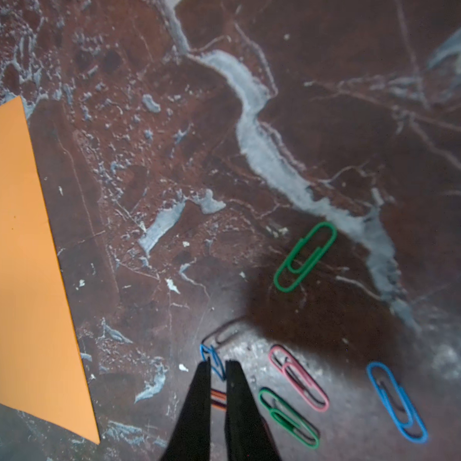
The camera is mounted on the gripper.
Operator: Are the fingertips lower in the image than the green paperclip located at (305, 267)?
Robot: Yes
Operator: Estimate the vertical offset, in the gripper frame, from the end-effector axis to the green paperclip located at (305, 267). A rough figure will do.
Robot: Up: 3 centimetres
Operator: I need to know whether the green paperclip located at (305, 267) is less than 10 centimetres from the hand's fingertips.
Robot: Yes
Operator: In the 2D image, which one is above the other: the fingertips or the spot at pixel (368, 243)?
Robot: The spot at pixel (368, 243)
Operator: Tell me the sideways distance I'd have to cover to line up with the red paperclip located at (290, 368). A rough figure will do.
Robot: Right: 3 centimetres
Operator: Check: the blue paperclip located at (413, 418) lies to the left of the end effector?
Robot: No
